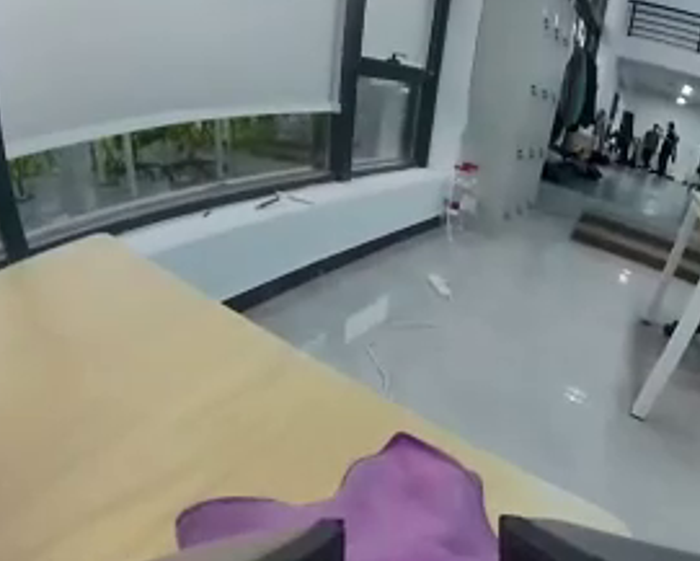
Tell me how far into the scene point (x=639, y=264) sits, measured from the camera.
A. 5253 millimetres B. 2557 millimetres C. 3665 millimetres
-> B
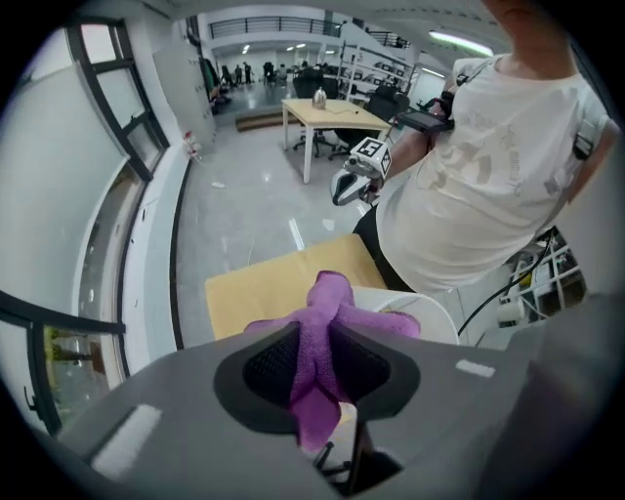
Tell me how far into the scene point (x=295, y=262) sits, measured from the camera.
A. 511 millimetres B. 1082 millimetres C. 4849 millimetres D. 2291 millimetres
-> A
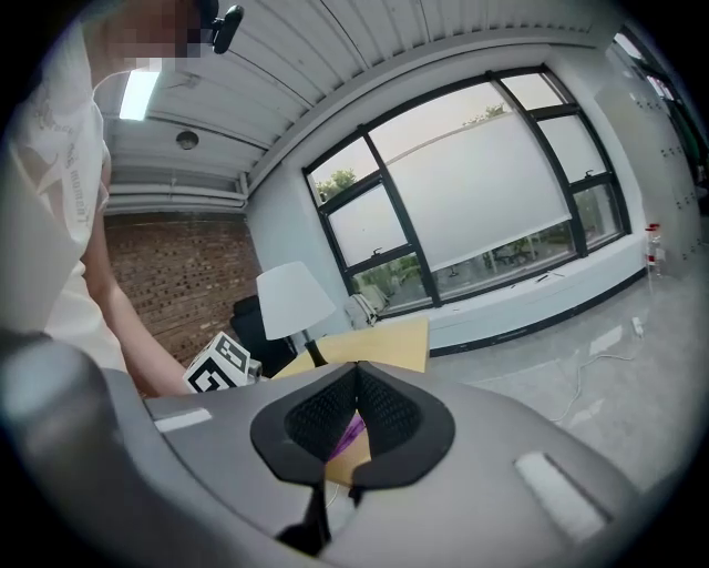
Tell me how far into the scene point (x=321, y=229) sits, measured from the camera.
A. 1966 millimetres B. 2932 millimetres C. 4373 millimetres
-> A
